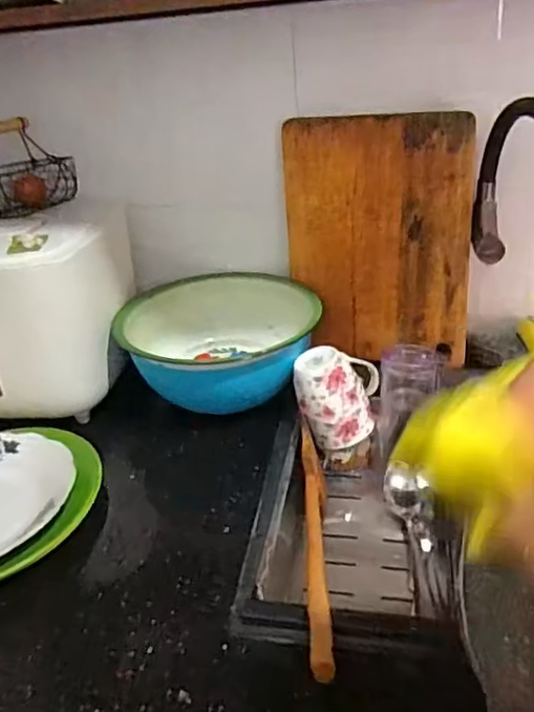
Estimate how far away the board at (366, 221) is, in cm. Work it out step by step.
Opposite edges: (377, 114), (377, 360)
True span ≈ 33.6 cm
Apparent span = 360 − 114 = 246 px
Focal length ≈ 620 px
Distance from the camera = focal length × true span ÷ apparent span = 620 × 33.6 ÷ 246 = 84.7 cm
